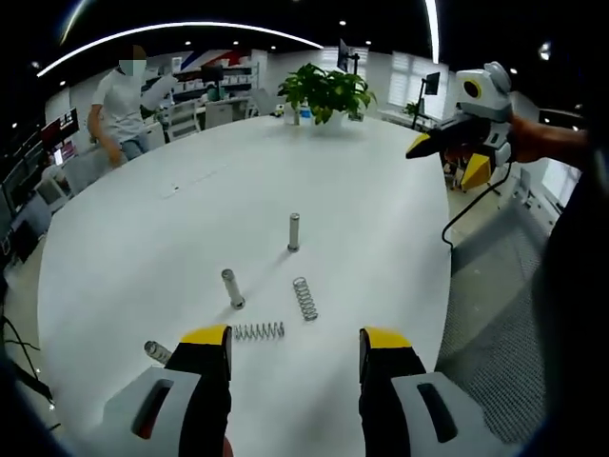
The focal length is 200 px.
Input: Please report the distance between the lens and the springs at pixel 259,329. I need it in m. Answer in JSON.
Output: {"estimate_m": 0.193}
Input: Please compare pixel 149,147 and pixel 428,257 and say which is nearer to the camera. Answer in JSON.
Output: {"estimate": "pixel 428,257"}
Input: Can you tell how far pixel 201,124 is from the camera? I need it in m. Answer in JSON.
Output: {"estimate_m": 2.509}
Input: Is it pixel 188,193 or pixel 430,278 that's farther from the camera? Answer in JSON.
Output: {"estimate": "pixel 188,193"}
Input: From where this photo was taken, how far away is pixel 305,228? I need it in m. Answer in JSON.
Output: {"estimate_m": 0.317}
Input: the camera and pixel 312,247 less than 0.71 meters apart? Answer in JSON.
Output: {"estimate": true}
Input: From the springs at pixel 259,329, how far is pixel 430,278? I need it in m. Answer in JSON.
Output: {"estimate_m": 0.244}
